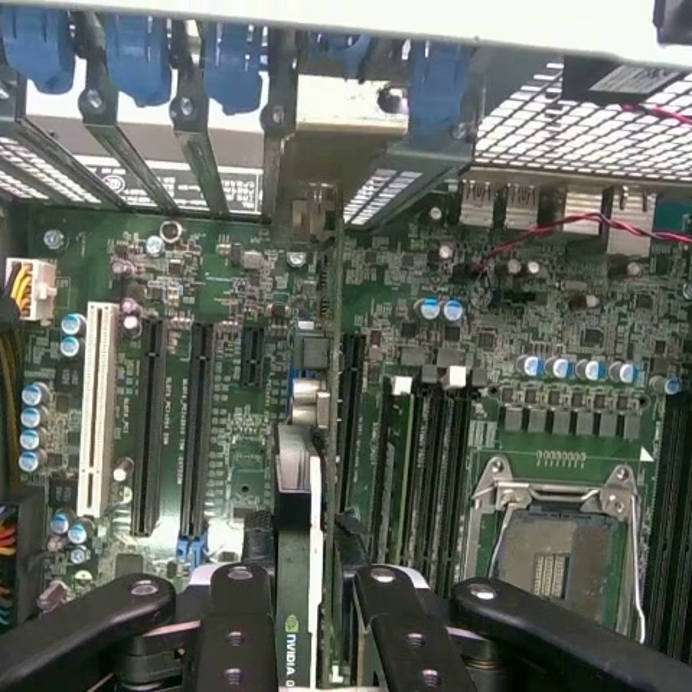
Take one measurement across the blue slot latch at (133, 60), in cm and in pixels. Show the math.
True size: about 1.2 cm
Edges: (108, 62), (168, 58)
Size in pixels = sqrt((168 - 108)^2 + (62 - 58)^2) = 60 px
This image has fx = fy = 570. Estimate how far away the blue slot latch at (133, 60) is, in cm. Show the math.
Depth = focal length * true size / size in pixels = 570 * 1.2 / 60 = 11.4 cm
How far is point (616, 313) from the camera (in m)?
0.241
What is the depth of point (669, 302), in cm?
24.1
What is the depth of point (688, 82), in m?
0.112
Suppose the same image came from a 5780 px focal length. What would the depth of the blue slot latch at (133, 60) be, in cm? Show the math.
Depth = focal length * true size / size in pixels = 5780 * 1.2 / 60 = 115.6 cm
